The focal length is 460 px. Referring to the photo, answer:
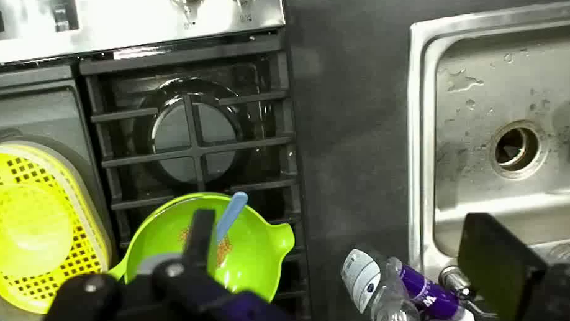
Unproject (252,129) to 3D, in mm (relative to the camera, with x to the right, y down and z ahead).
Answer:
(-46, -43, 628)

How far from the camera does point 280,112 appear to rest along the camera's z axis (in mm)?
622

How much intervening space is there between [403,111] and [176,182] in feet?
1.229

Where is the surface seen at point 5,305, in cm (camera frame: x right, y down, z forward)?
(-36.5, 18.8, 56.6)

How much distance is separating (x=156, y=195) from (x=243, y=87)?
189 millimetres

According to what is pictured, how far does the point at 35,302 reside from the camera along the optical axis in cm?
57.9

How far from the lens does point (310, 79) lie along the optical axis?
0.691 m

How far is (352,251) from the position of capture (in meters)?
0.747

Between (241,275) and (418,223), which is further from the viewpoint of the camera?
(418,223)

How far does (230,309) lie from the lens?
0.092 m

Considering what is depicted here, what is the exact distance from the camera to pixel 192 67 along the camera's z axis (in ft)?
1.936

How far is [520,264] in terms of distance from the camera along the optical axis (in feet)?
0.427

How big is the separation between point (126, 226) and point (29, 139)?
6.38 inches

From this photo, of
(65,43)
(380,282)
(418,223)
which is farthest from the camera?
(418,223)

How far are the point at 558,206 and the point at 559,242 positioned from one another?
79 millimetres

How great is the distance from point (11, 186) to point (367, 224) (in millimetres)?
532

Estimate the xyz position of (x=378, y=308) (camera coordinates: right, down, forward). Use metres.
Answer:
(0.127, 0.201, 0.621)

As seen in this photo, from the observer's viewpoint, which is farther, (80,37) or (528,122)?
(528,122)

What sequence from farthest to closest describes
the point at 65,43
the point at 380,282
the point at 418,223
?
the point at 418,223 > the point at 380,282 > the point at 65,43

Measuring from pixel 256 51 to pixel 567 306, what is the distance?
52.5 centimetres

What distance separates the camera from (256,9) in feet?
1.909

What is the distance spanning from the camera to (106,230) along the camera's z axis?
1.880 feet
